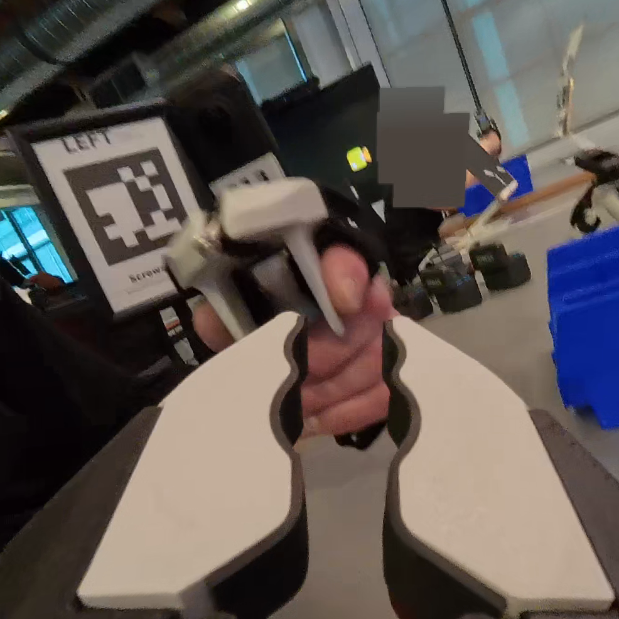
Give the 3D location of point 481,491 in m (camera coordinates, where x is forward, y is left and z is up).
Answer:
(0.074, -0.027, -0.029)

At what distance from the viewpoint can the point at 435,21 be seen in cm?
484.5

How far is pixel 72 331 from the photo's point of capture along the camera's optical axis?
5.243ft

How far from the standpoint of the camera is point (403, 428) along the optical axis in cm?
9.9

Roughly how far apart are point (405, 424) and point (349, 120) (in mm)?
4236

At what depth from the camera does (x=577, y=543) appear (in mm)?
65

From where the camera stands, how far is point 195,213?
35.06 inches

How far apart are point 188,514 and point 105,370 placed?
387 mm

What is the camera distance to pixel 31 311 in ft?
1.25

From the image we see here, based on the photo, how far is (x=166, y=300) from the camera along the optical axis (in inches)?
33.64

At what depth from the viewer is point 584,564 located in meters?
0.06

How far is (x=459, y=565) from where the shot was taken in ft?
0.21

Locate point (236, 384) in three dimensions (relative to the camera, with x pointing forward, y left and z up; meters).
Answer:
(0.101, 0.014, -0.016)

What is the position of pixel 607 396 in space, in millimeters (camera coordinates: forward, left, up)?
(331, -208, -63)

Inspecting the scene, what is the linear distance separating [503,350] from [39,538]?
596 mm
